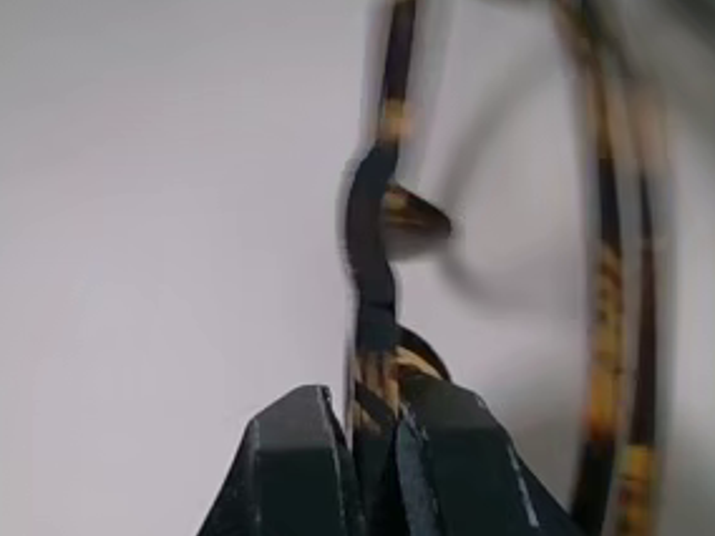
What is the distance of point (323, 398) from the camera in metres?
0.088

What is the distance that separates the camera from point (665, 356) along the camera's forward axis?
13.0cm

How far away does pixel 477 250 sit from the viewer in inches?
5.79

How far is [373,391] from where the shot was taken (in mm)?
95

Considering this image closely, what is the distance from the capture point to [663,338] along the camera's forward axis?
0.433ft

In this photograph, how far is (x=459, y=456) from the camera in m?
0.075

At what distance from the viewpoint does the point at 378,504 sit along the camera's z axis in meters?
0.080
